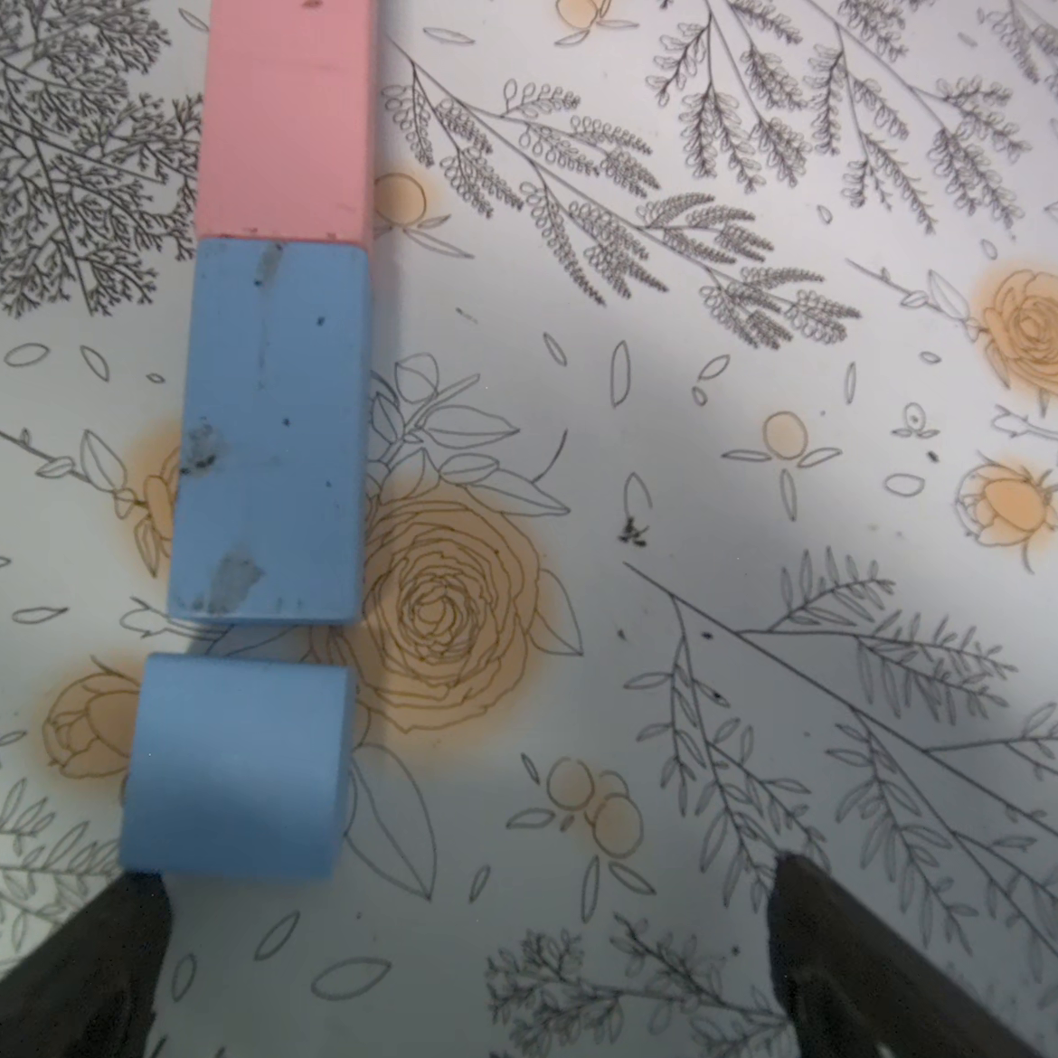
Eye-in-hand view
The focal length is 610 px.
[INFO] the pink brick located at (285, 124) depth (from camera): 4.4in
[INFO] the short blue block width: 1.3in
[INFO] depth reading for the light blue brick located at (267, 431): 4.0in
